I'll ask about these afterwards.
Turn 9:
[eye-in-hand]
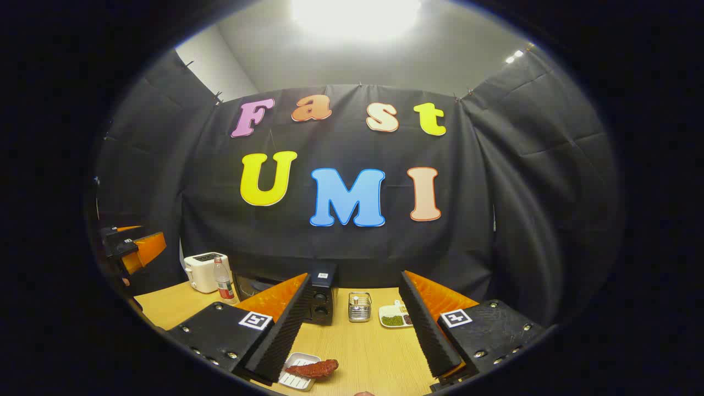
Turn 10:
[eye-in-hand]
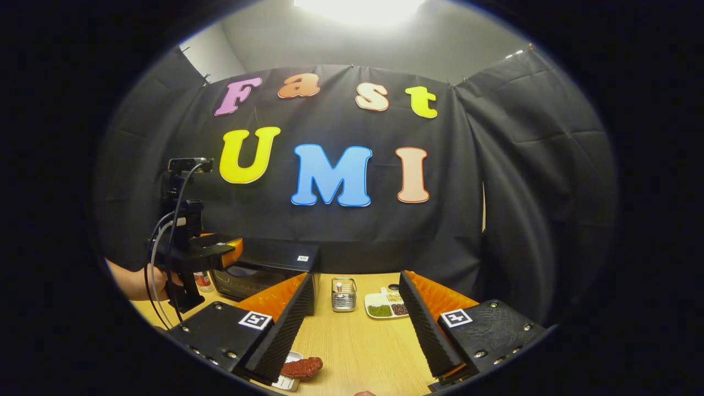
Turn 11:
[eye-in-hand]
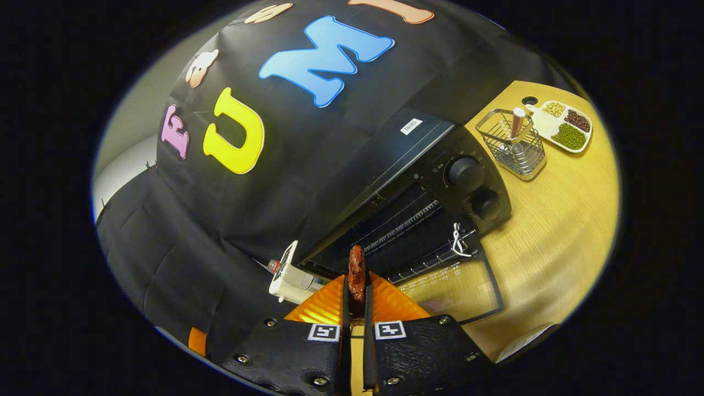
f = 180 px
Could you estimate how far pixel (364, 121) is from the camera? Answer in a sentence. The distance between the lens and pixel (364, 121) is 17.4 inches.
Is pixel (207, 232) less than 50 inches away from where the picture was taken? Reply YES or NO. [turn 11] YES
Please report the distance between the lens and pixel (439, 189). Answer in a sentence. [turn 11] From where the picture was taken, pixel (439, 189) is about 6.6 inches away.
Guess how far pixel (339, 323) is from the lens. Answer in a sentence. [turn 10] Pixel (339, 323) has a depth from the camera of 14.8 inches.
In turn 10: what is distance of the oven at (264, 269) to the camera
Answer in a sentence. The distance between the lens and the oven at (264, 269) is 14.8 inches.
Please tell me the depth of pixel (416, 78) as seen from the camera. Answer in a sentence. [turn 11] In camera coordinates, pixel (416, 78) has a depth of 13.4 inches.
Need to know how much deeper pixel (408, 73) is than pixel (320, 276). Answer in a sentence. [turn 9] From the viewpoint, pixel (408, 73) is farther than pixel (320, 276) by approximately 29.2 inches.
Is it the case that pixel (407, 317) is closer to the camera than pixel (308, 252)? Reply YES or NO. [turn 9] YES
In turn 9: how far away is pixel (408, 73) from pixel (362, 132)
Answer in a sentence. The real-world distance between pixel (362, 132) and pixel (408, 73) is approximately 46.7 inches.
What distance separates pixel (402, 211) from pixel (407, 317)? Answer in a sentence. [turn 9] The vector from pixel (402, 211) to pixel (407, 317) has a length of 20.6 inches.
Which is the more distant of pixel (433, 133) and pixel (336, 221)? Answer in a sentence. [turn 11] Between pixel (433, 133) and pixel (336, 221), the object deeper in the scene is pixel (336, 221).
